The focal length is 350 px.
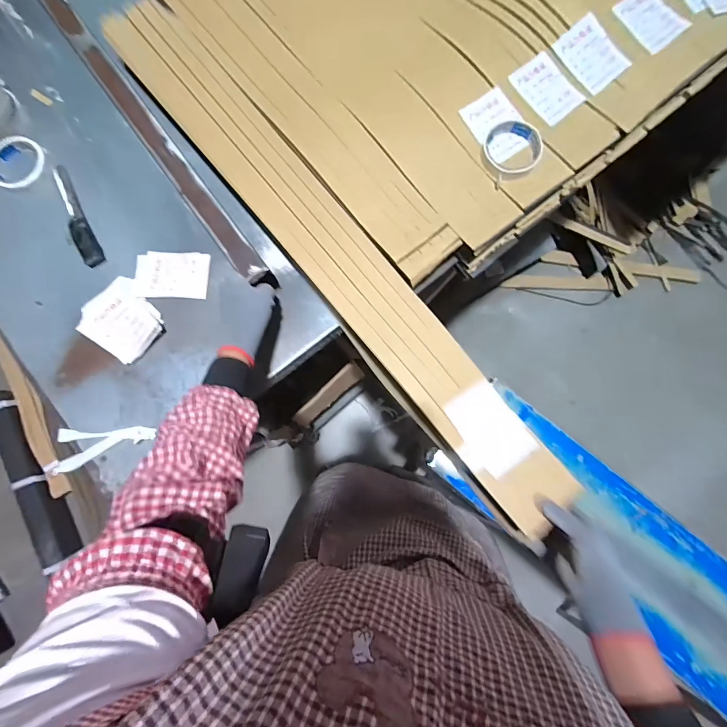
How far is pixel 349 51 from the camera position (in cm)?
56.9

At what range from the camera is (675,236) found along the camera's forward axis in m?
1.335

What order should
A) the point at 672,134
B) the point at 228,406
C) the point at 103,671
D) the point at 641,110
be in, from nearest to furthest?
the point at 103,671
the point at 228,406
the point at 641,110
the point at 672,134

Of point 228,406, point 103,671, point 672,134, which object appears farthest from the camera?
point 672,134

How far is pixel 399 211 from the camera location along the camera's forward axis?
1.725 ft

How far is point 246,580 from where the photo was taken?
0.265 meters

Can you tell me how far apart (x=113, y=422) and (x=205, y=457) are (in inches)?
12.38

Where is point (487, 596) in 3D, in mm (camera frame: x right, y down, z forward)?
(114, 216, 328)

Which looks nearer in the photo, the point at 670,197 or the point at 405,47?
the point at 405,47

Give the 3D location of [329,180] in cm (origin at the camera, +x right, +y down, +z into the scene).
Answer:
(-5.2, -28.0, 54.2)

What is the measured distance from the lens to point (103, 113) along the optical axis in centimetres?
63.3

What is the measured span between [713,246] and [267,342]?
1659mm

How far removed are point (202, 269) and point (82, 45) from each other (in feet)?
1.270

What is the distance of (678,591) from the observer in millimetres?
501

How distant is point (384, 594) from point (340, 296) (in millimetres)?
378

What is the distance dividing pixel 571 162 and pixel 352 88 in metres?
0.352

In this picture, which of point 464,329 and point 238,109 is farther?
point 464,329

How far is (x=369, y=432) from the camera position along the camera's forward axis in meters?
1.319

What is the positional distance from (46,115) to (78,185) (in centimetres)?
14.2

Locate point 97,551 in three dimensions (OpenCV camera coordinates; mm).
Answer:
(-169, 120, 226)

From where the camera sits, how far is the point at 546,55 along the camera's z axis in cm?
54.9

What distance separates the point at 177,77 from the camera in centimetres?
55.5
